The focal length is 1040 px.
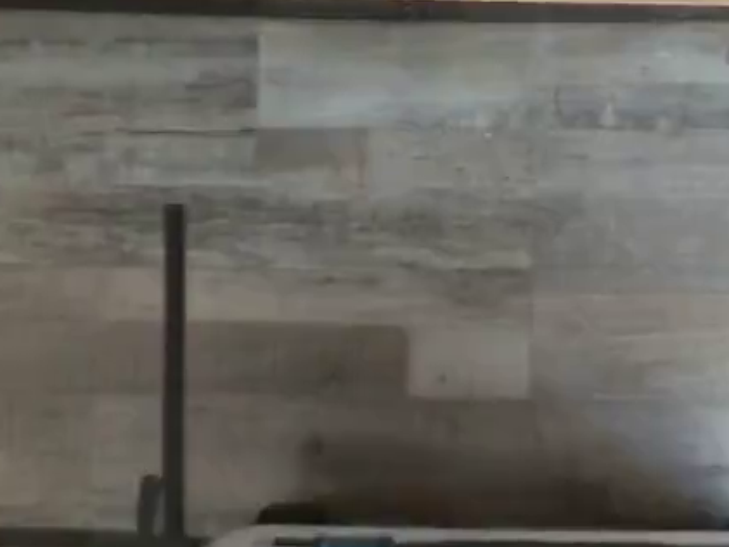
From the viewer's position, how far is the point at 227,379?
0.93 m

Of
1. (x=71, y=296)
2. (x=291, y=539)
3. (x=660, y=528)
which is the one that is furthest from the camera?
(x=71, y=296)

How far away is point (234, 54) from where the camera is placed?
938mm

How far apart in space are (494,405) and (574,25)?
1.120ft

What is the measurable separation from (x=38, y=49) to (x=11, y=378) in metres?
0.29

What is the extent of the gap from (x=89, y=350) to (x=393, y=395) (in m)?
0.27

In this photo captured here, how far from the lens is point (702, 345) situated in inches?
34.98

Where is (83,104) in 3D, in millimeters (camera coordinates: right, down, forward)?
(-248, -150, 947)

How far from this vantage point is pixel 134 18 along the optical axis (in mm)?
948

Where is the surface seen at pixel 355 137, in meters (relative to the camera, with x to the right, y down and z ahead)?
(-0.008, -0.120, 0.924)

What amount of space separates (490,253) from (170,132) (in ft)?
1.00

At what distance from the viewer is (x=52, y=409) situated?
94.0 centimetres

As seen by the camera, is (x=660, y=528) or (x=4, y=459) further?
(x=4, y=459)

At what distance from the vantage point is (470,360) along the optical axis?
0.91m

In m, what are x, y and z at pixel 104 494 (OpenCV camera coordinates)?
(-0.227, 0.193, 0.932)

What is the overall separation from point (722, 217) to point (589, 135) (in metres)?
0.14

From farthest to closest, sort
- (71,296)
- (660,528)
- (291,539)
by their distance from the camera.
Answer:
(71,296) → (660,528) → (291,539)

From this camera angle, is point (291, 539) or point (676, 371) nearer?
point (291, 539)

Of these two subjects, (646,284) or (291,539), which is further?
(646,284)

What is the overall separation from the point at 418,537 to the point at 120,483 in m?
0.38

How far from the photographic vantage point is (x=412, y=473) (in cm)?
90.6

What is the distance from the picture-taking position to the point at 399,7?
2.956 feet

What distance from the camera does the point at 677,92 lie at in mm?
900
